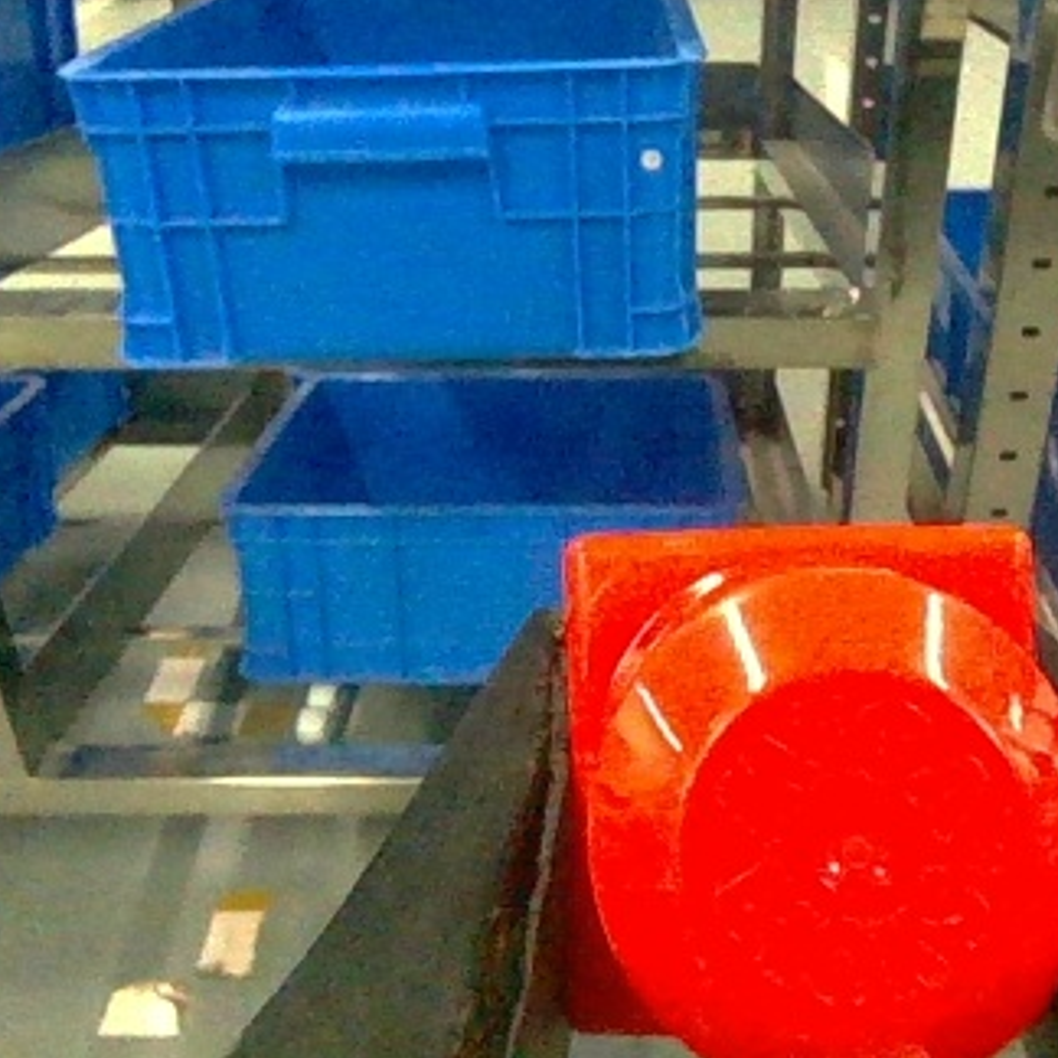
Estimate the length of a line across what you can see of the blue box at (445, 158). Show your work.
Actual span ≈ 30.5 cm
Endpoints: (101, 166), (692, 153)
Span in pixels = √((692 - 101)² + (166 - 153)²) = 591 px
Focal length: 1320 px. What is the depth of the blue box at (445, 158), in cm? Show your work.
Depth = focal length × actual span / span in pixels = 1320 × 30.5 / 591 = 68.1 cm
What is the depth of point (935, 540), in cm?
8.6
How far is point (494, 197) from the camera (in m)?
0.677
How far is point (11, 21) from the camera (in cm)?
131.6
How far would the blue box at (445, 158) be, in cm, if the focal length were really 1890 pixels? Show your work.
Depth = focal length × actual span / span in pixels = 1890 × 30.5 / 591 = 97.5 cm
